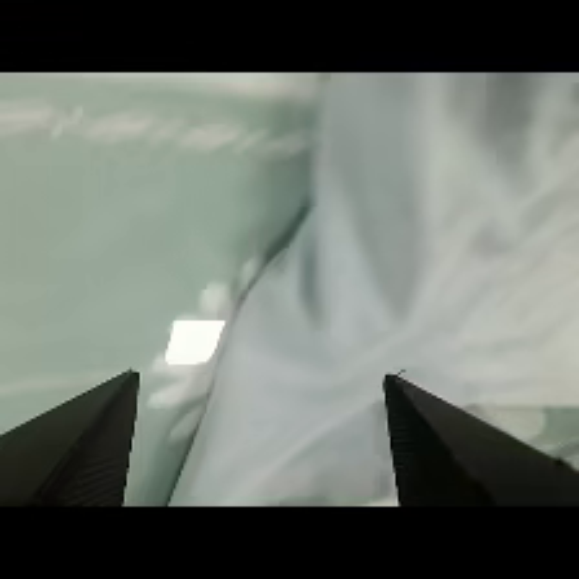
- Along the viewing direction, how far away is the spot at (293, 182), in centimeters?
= 26.7
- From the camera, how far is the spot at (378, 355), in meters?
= 0.347
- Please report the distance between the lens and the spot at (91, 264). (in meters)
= 0.239
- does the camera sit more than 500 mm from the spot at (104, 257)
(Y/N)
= N
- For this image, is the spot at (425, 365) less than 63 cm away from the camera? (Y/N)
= Y
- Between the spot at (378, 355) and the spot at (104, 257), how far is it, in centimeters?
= 17.1
